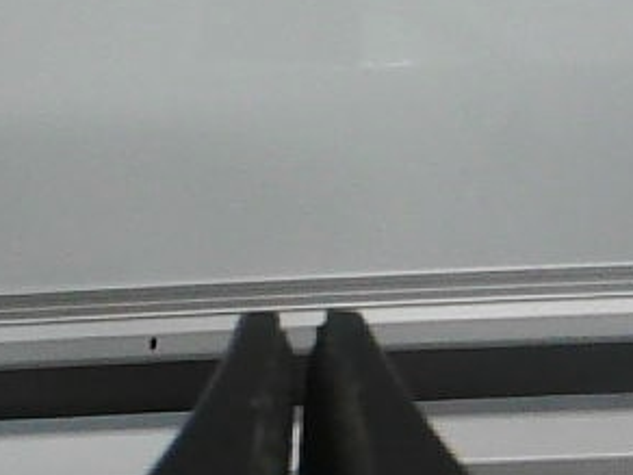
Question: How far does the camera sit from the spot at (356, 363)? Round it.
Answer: 4 inches

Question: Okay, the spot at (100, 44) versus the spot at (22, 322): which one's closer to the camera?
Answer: The spot at (100, 44)

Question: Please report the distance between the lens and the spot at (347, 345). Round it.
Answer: 4 inches

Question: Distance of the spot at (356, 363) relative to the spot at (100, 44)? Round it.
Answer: 4 inches

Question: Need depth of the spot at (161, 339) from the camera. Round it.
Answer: 10 inches

